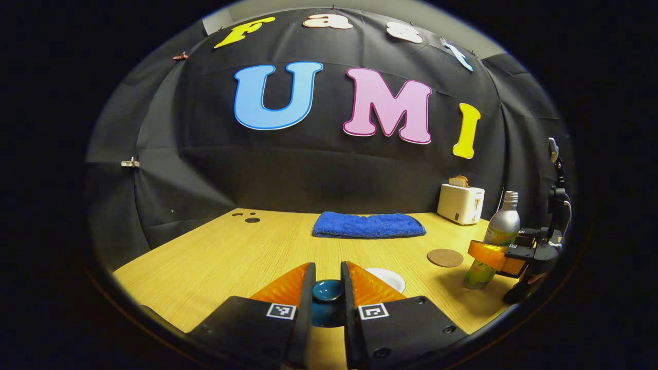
Checking: how far is the spot at pixel (340, 127) from my camera right now?
56.9 centimeters.
Checking: how far is the spot at pixel (195, 168) from my camera right now?
52.4 centimeters.
Checking: how far is the spot at pixel (345, 217) from my camera right now?
61.1 centimeters.
